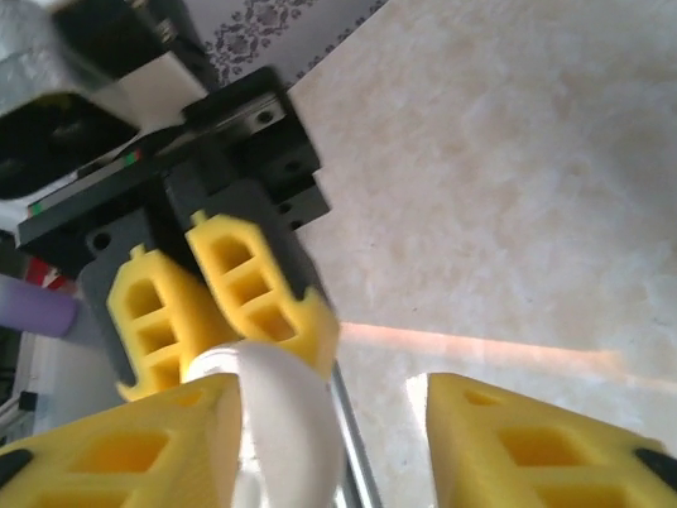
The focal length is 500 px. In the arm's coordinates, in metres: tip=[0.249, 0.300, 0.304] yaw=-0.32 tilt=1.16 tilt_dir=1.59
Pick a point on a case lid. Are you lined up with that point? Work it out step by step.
Case lid: pixel (293, 420)
Where the gripper would land if lowered straight down: (633, 491)
Offset right in the picture ≈ -0.018 m
Offset up in the picture ≈ -0.001 m
Picture right, in the arm's axes = (cos(yaw), sin(yaw)) = (cos(-0.32), sin(-0.32)) = (0.949, -0.315)
Picture up, in the arm's axes = (-sin(yaw), cos(yaw)) = (0.315, 0.949)
Move = offset right · picture right + offset up · picture up = -0.018 · (0.949, -0.315) + (-0.001) · (0.315, 0.949) = (-0.017, 0.005) m
Target = tip + move = (0.249, 0.300) + (-0.017, 0.005) = (0.232, 0.305) m
Distance to move = √((-0.017)² + 0.005²) = 0.018 m
Lined up (within 0.02 m)? 0.018 < 0.02, so yes
